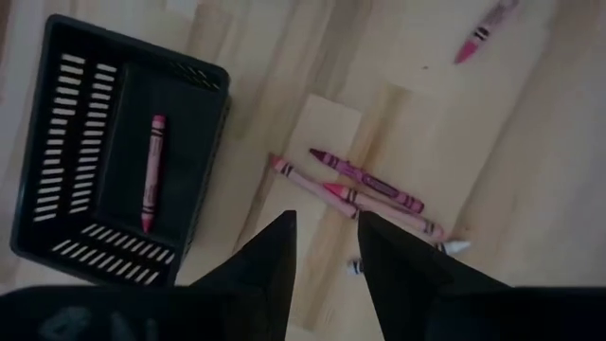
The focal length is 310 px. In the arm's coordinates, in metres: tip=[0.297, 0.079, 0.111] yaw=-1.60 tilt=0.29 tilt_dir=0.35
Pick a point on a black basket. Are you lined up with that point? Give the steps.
Black basket: pixel (57, 251)
Where the gripper would land: (337, 187)
Offset right in the image ≈ -0.189 m
Offset up in the image ≈ -0.042 m
Image right, in the arm's axes = (cos(yaw), sin(yaw)) = (cos(-1.60), sin(-1.60)) = (-0.029, -1.000)
Image up, in the arm's axes = (-sin(yaw), cos(yaw)) = (1.000, -0.029)
Move = offset right × image right + offset up × image up = -0.189 × (-0.029, -1.000) + (-0.042) × (1.000, -0.029) = (-0.037, 0.190) m
Target = tip + move = (0.297, 0.079) + (-0.037, 0.190) = (0.260, 0.269) m
Distance to move = √((-0.037)² + 0.190²) = 0.194 m
Lined up (within 0.02 m)? 0.194 ≥ 0.02, so no
